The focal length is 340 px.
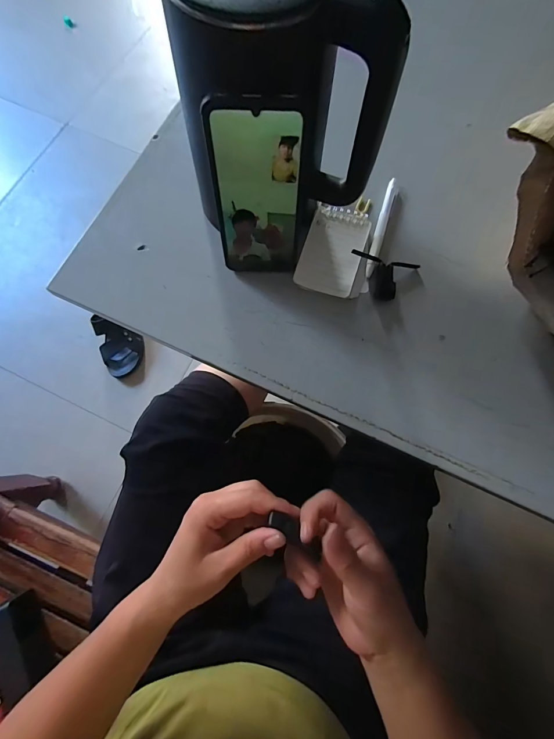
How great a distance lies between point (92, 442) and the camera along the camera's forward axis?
0.94 metres

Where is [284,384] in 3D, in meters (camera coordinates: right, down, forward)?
(0.008, 0.016, 0.360)

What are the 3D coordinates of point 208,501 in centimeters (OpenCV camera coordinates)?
(-5.3, 10.2, 26.0)

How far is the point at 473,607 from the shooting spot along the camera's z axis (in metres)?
0.80

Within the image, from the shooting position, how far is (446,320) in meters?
0.38

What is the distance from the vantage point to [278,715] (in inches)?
12.51

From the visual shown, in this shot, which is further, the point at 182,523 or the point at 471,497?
the point at 471,497

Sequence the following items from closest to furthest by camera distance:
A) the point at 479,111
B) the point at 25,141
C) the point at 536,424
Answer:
the point at 536,424, the point at 479,111, the point at 25,141

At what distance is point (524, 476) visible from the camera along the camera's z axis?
34.1 centimetres

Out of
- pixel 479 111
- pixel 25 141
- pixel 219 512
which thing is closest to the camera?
pixel 219 512

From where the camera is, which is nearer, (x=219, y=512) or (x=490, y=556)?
(x=219, y=512)

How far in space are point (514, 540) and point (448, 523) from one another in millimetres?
156

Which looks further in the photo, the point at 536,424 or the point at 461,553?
the point at 461,553

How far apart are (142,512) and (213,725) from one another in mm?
212

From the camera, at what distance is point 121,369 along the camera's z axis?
0.90 metres

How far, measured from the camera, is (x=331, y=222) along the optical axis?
0.40 m

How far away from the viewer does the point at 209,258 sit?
39.8 centimetres

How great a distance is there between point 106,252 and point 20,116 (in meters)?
1.46

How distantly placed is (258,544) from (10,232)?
1283 millimetres

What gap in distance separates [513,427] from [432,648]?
0.71 meters

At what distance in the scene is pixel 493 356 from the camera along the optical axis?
371mm

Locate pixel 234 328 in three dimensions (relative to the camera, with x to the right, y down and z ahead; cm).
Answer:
(-4.7, -4.6, 37.6)

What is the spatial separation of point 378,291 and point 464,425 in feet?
0.56
